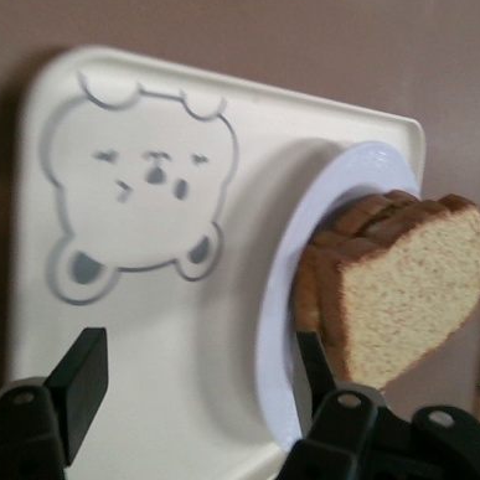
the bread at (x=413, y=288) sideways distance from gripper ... right 13 centimetres
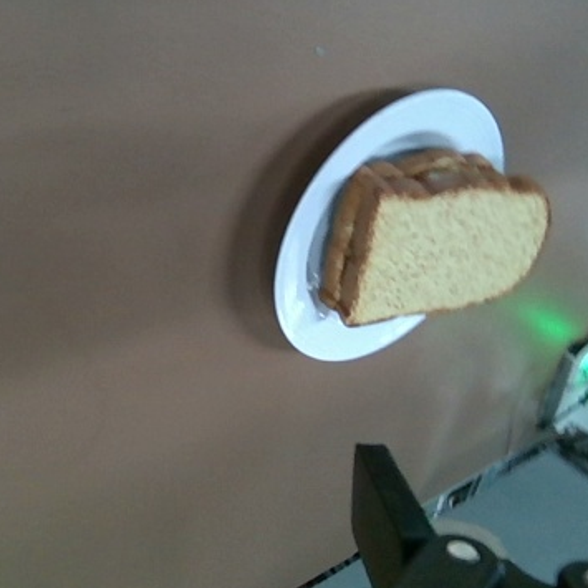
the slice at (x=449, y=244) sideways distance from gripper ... right 17 centimetres
